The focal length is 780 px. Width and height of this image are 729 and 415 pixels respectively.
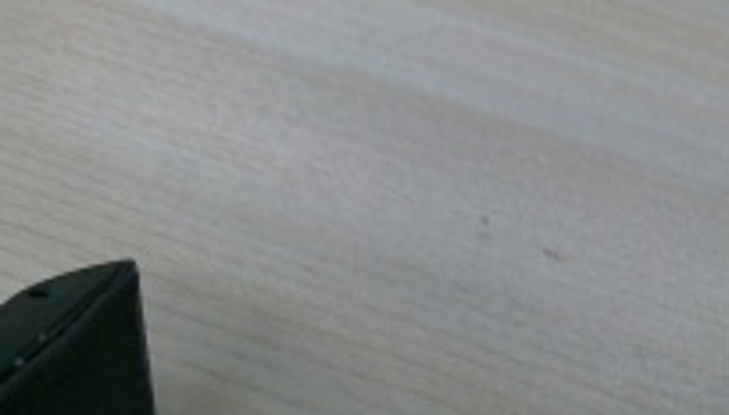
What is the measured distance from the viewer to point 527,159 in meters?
0.114

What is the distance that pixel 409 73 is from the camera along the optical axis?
0.403 ft

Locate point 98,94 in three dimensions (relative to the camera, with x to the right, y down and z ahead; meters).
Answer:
(-0.041, -0.018, 0.128)

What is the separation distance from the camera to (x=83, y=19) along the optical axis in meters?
0.135

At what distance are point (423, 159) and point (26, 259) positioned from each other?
0.059 m

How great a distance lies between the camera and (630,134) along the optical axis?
0.114m

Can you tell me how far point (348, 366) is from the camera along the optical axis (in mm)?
105

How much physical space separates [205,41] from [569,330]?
0.242 ft

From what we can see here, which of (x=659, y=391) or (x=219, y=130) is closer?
(x=659, y=391)

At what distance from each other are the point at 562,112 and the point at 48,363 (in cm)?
7.9

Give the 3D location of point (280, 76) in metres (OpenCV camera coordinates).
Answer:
(-0.013, -0.020, 0.125)

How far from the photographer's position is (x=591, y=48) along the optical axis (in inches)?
4.75

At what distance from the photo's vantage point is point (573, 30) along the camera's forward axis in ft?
0.402

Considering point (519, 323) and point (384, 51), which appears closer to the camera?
point (519, 323)

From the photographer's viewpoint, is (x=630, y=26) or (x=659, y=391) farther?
(x=630, y=26)

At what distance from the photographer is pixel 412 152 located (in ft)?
0.384

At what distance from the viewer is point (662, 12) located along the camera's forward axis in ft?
0.400

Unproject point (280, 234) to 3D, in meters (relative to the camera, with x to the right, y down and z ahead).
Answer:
(-0.012, 0.004, 0.114)

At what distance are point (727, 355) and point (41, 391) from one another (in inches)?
3.20
